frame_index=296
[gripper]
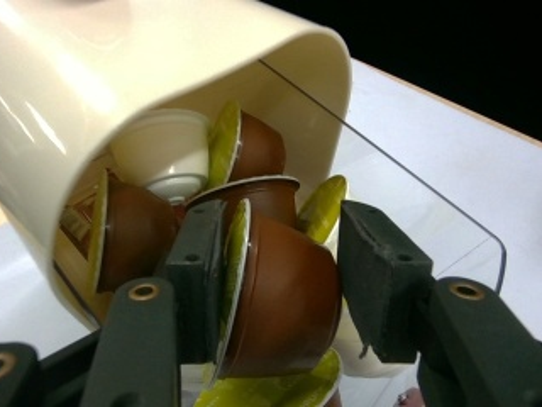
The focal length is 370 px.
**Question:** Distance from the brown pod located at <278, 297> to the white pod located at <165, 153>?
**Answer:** 9.6 cm

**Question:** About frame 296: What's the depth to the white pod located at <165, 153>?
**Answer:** 15.7 cm

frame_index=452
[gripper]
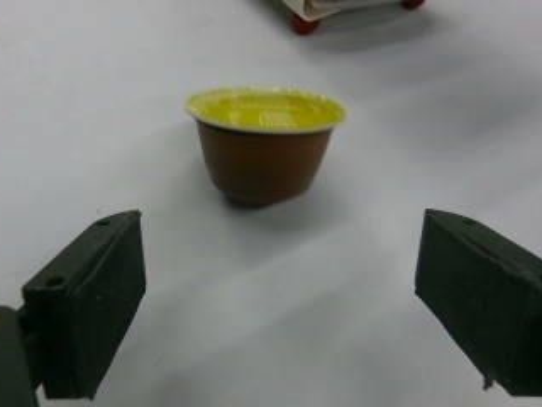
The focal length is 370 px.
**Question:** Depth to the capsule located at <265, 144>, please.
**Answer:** 11.8 cm

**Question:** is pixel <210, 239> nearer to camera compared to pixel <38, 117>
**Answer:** yes

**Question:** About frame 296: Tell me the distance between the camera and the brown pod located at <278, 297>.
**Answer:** 8.5 cm

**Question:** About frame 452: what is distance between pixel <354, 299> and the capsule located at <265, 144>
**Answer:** 6.0 cm

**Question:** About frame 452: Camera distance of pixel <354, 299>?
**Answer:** 12.6 cm

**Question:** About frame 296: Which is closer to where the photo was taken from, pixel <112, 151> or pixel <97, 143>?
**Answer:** pixel <97, 143>

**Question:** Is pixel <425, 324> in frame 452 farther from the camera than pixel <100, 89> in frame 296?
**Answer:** yes

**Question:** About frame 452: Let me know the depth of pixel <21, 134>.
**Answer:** 14.5 cm

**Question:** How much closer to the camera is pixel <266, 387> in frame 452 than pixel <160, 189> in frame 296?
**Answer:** 5.0 cm

